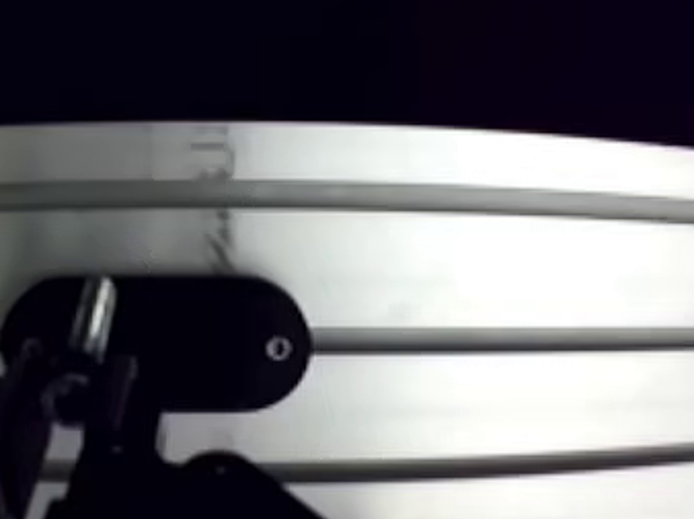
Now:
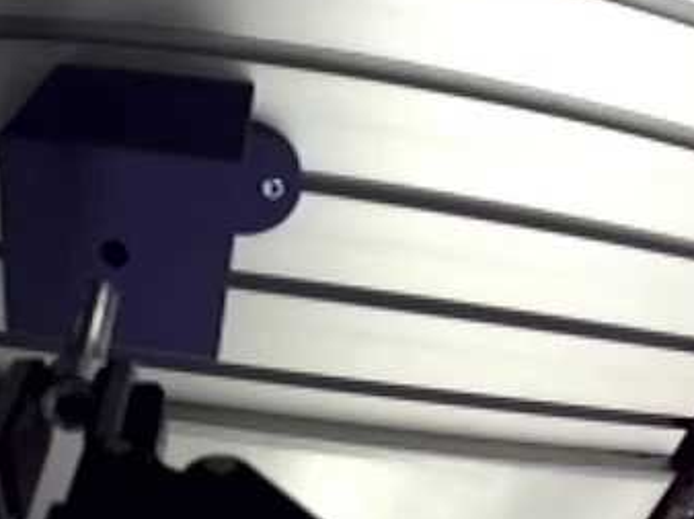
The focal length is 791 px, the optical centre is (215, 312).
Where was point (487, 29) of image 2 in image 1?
[597, 518]
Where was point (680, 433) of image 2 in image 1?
out of view
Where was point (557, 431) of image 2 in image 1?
out of view
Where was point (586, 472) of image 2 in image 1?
out of view
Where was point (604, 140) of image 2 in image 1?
out of view
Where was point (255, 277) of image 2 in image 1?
out of view
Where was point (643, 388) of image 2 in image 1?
out of view
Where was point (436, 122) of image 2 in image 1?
out of view
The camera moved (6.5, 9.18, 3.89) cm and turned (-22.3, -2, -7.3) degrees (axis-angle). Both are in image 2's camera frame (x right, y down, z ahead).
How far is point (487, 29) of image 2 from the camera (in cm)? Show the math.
Same point in image 1: (597, 518)
Lens distortion: too large to triangulate
Estimated depth ~ 26.0 cm
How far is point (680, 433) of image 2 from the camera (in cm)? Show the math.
Same point in image 1: out of view, so can't triangulate
Estimated depth ~ 36.5 cm
